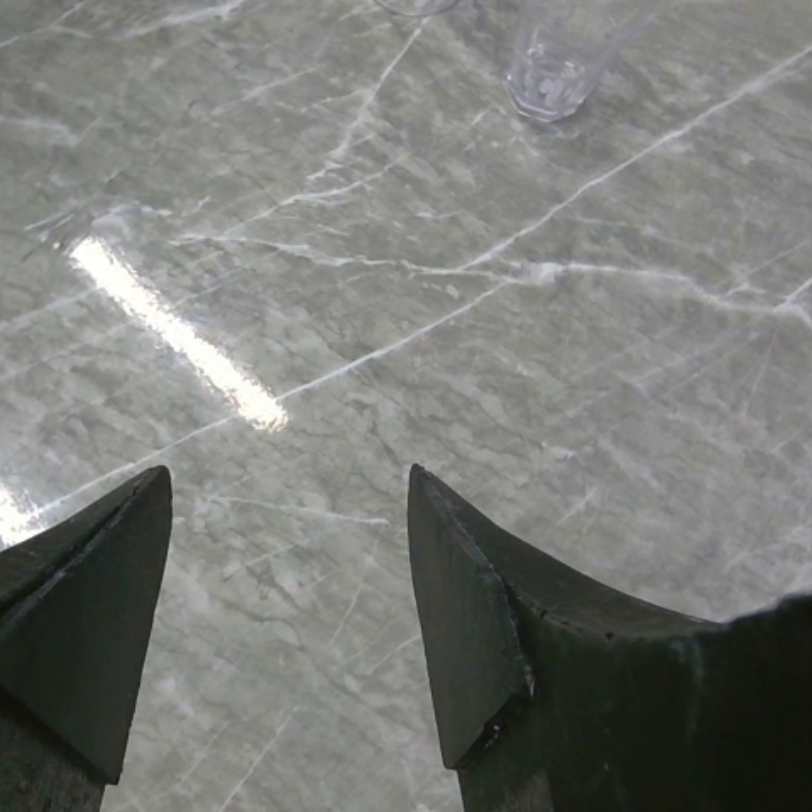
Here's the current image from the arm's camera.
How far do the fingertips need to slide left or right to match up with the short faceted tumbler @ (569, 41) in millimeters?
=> 166mm right
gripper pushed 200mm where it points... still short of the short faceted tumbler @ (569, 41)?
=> yes
